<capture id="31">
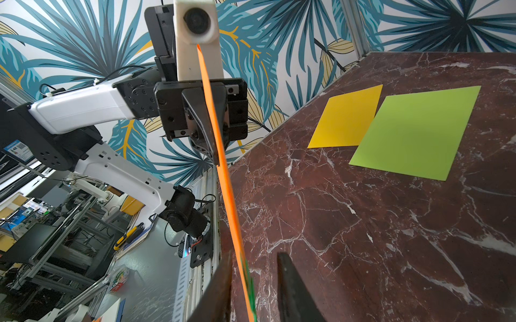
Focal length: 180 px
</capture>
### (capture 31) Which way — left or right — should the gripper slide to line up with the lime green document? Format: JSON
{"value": "right"}

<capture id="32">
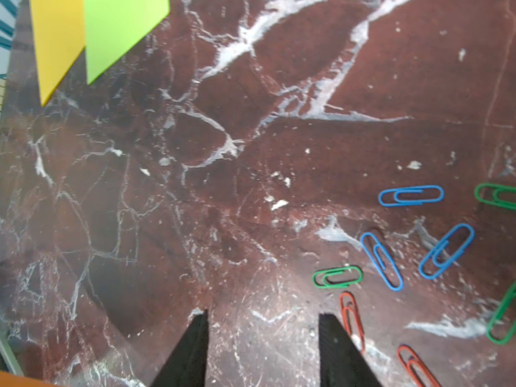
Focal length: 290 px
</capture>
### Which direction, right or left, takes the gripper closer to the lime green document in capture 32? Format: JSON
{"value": "left"}

